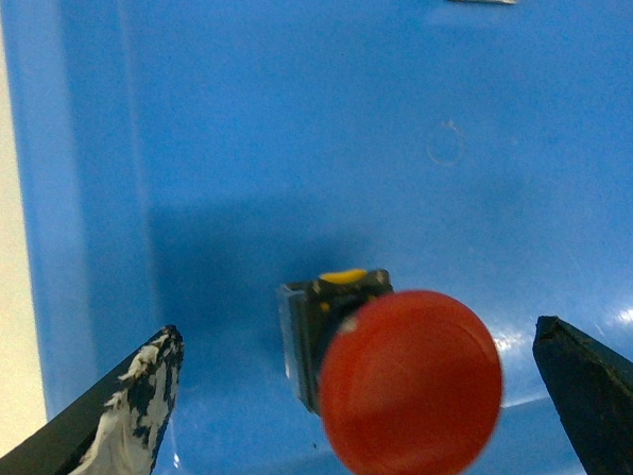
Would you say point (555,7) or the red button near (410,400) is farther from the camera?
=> Point (555,7)
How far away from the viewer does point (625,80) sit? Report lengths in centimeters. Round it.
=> 19 centimeters
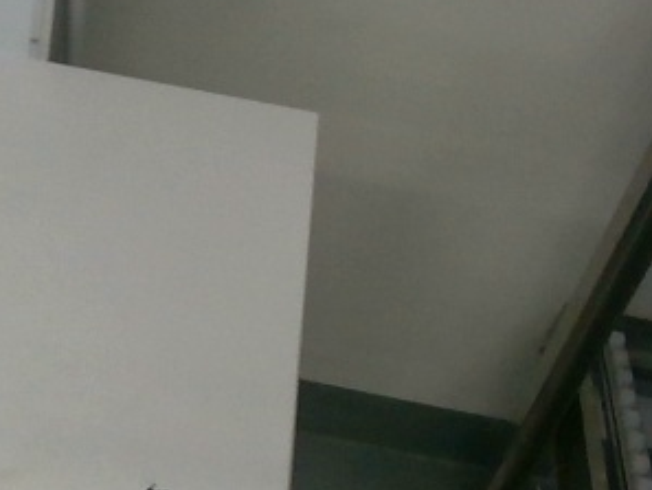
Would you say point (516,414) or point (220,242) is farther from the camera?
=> Point (516,414)
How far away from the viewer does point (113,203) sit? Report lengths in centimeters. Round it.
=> 62 centimeters
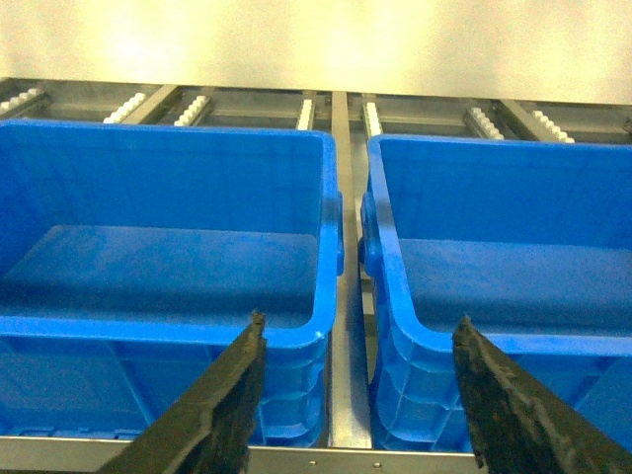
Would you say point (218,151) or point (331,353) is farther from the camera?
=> Point (218,151)
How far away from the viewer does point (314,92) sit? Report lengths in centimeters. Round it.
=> 107 centimeters
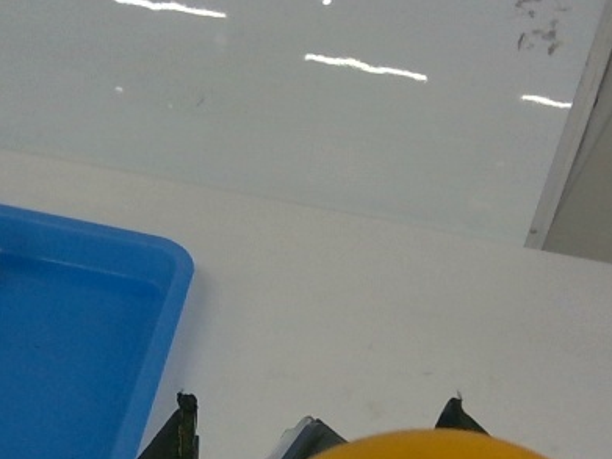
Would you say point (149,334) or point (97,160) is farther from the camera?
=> Point (97,160)
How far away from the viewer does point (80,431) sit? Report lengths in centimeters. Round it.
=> 36 centimeters
